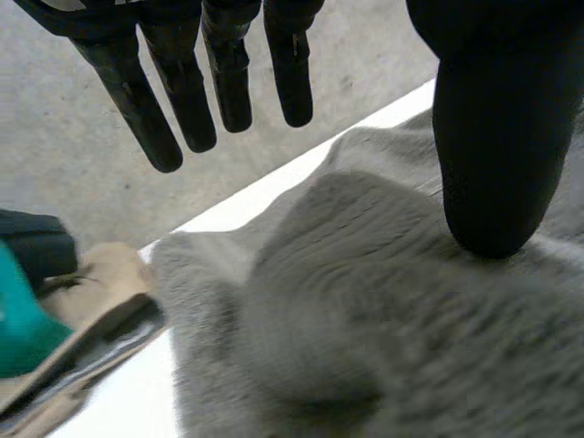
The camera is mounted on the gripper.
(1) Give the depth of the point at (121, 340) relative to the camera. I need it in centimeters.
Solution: Its depth is about 23.7cm.
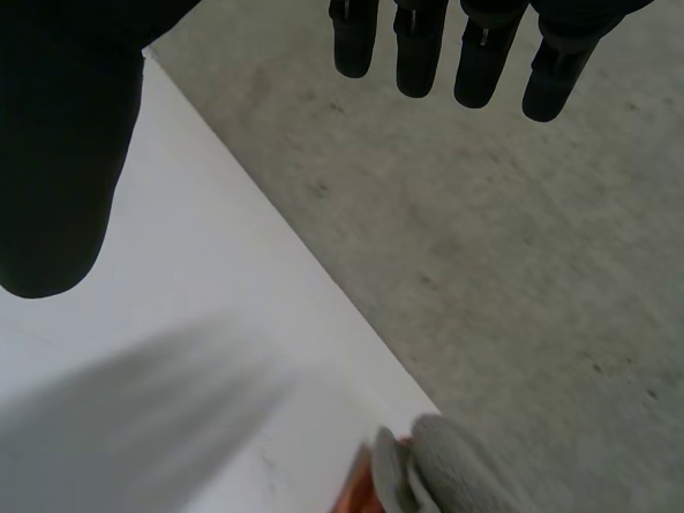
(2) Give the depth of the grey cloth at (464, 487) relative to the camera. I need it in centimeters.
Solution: Its depth is about 24.9cm.
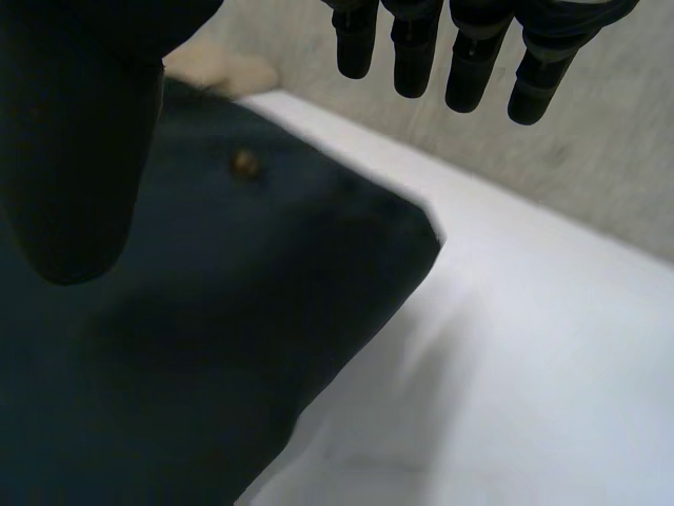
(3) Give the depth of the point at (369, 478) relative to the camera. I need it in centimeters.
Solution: Its depth is about 17.6cm.
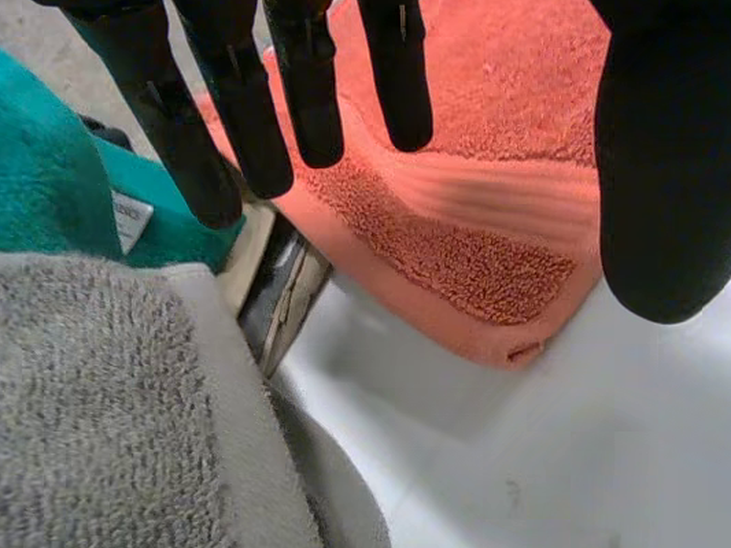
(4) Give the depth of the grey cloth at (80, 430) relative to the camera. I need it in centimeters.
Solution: Its depth is about 12.6cm.
